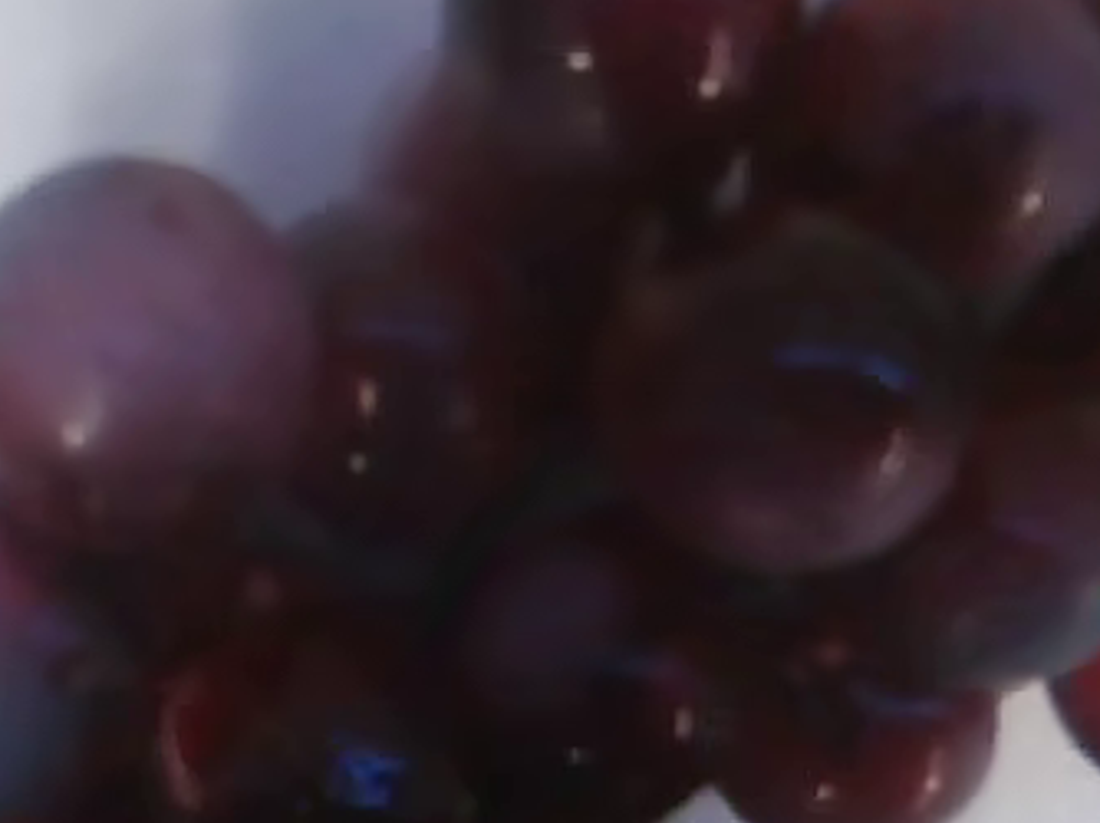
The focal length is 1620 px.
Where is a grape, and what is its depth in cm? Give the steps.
Position in the image: (116, 327)
Edge pixels: (43, 183), (214, 525)
Apparent size = sqrt((214 - 43)^2 + (525 - 183)^2) = 382 px
Real size ≈ 1.7 cm
Distance = focal length * real size / apparent size = 1620 * 1.7 / 382 = 7.2 cm
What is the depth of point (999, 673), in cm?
8.8
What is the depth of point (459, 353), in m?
0.08
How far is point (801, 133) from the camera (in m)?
0.08
